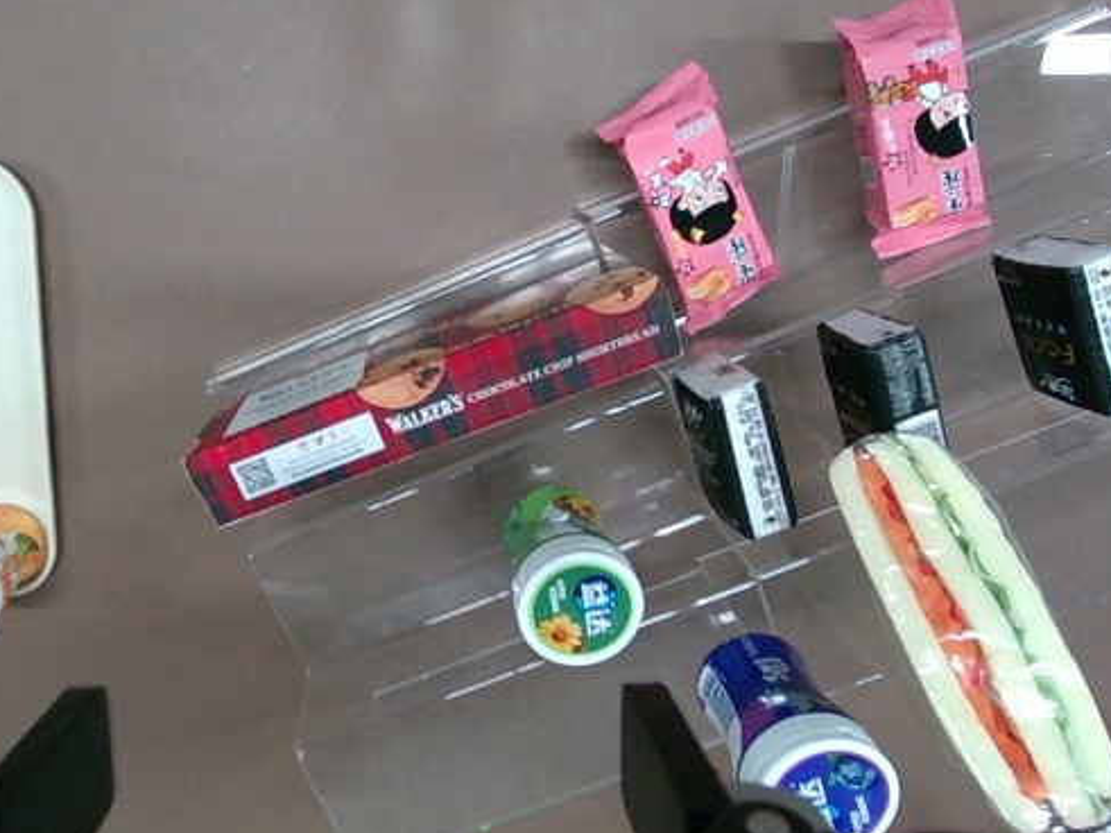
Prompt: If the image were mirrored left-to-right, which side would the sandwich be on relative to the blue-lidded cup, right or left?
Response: Left.

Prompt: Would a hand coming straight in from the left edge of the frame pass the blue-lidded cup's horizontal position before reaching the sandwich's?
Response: Yes.

